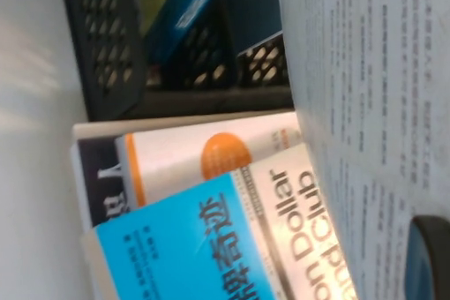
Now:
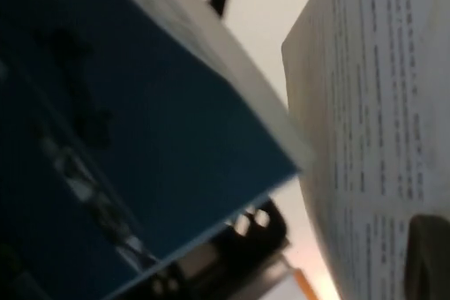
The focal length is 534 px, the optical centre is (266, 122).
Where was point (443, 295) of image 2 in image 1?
on the gripper
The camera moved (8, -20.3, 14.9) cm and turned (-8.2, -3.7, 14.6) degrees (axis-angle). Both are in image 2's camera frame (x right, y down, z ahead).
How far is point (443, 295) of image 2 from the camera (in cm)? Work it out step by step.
In image 1: it moves with the camera, so can't triangulate
Depth by eye ≈ 8.0 cm
